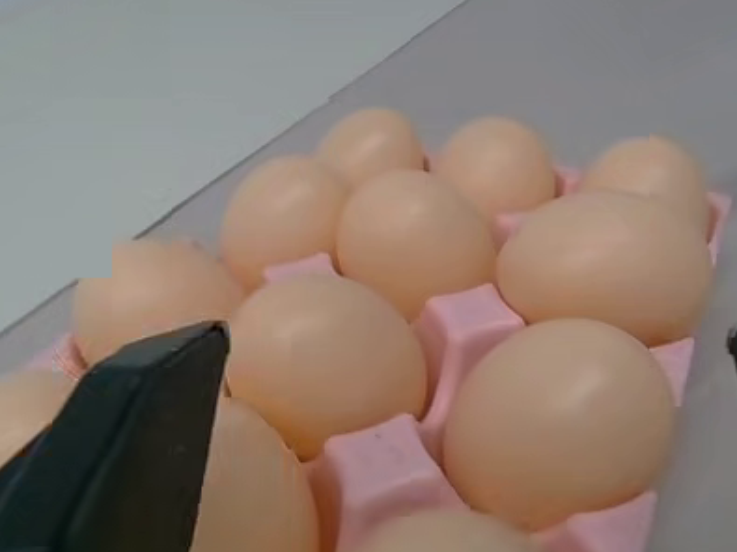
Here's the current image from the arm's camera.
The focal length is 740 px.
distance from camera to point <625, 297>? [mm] I'd estimate 154 millimetres.
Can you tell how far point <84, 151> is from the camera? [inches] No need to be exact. Estimated at 14 inches.
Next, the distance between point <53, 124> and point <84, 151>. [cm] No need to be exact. Estimated: 5 centimetres.
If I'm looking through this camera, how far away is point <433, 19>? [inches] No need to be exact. 19 inches or so.
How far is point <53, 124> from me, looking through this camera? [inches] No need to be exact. Maybe 15 inches.
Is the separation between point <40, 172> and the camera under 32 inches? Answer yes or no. yes
